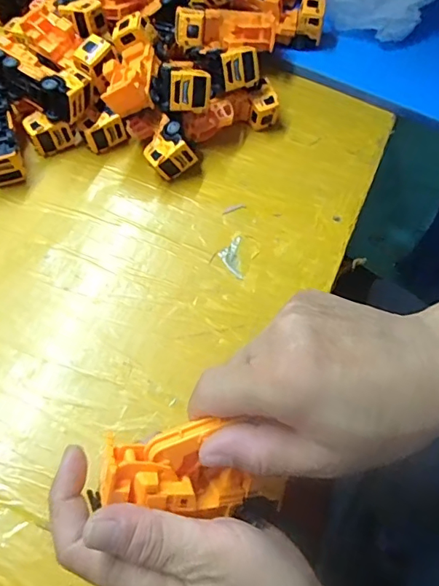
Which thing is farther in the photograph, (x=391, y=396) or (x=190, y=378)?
(x=190, y=378)

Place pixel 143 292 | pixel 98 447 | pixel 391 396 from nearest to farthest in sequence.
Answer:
pixel 391 396, pixel 98 447, pixel 143 292

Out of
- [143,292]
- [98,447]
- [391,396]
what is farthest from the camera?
[143,292]

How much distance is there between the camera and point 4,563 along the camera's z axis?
313 millimetres

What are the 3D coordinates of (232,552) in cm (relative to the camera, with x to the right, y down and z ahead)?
(0.5, 11.6, 22.3)

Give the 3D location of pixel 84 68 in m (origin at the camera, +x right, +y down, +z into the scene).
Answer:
(-0.127, -0.212, 0.437)

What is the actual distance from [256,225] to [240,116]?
0.132 metres

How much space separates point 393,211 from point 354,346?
1.144 meters

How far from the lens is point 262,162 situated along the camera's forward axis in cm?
48.6

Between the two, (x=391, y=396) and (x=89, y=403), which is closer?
(x=391, y=396)

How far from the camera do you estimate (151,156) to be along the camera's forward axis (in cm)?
44.4

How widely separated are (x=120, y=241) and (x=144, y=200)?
5.3 centimetres

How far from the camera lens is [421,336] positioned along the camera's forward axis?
0.249 m

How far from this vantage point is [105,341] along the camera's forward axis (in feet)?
1.269

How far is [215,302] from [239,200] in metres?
0.112

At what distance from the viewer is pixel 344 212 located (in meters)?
0.458

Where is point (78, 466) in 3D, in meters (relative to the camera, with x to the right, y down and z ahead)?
(-0.071, 0.088, 0.245)

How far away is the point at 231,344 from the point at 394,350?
0.558ft

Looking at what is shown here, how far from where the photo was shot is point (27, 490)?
334mm

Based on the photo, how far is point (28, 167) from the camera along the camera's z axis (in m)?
0.473

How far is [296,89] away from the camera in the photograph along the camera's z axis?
1.773 feet

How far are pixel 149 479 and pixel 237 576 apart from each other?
5.6 cm
